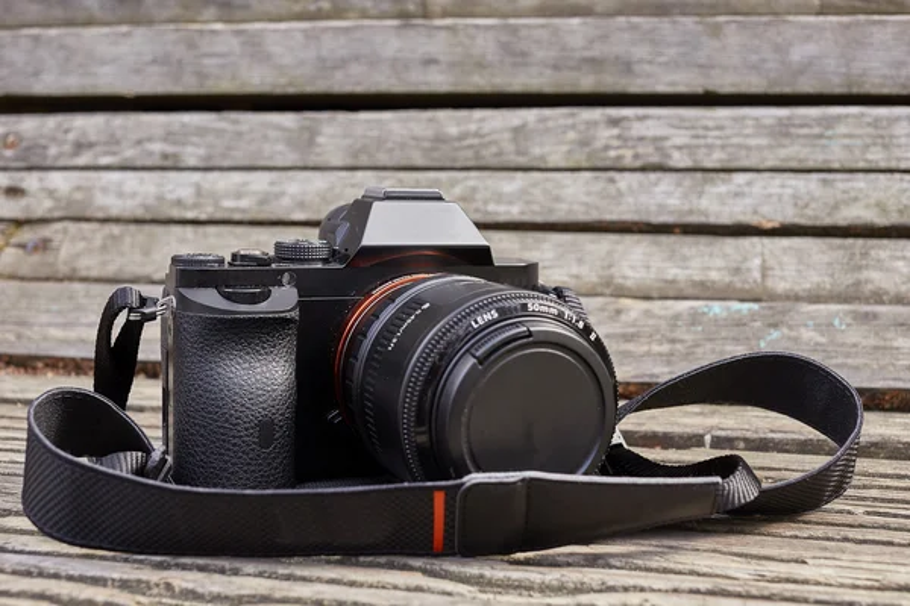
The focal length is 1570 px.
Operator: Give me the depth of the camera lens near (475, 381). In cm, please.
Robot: The camera lens near (475, 381) sits about 43.5 centimetres away.
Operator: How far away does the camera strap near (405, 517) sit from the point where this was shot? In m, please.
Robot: Maybe 0.447 metres.
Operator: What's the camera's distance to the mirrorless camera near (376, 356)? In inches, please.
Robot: Estimated at 18.3 inches.
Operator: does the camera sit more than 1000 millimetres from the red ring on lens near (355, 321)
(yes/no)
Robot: no
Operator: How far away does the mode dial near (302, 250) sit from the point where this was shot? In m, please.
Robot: That's 0.507 metres.
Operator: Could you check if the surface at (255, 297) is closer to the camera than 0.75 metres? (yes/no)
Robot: yes
